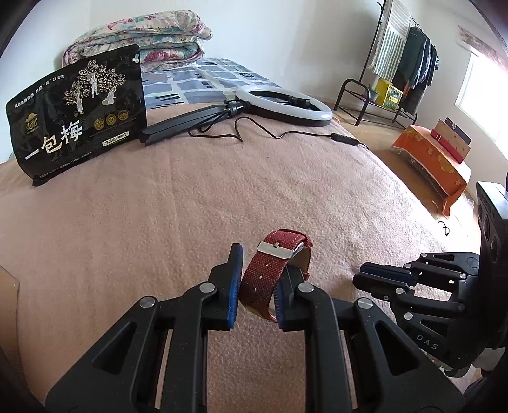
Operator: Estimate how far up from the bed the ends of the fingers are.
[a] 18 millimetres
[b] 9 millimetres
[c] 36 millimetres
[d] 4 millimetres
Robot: [c]
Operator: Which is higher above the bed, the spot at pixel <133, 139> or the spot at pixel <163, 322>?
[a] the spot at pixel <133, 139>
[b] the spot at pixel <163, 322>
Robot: [b]
